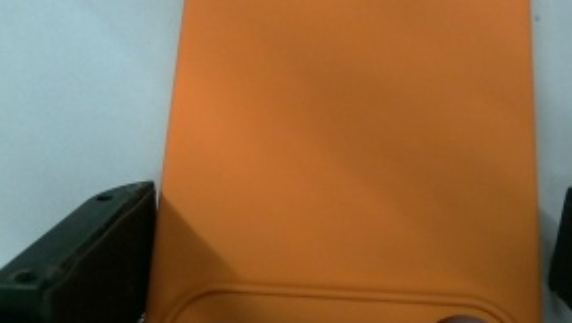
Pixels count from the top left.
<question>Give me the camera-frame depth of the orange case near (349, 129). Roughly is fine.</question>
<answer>3 inches.</answer>
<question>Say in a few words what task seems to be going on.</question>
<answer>Handling an orange phone case</answer>
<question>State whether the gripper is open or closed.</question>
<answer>The gripper is open, with its jaws wide apart.</answer>
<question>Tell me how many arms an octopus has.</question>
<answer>An octopus has eight arms.</answer>
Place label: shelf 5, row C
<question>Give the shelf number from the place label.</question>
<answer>Shelf 5</answer>
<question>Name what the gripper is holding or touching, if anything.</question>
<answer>Seems to touch the orange case's edge</answer>
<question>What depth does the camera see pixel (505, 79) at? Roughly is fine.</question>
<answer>3 inches.</answer>
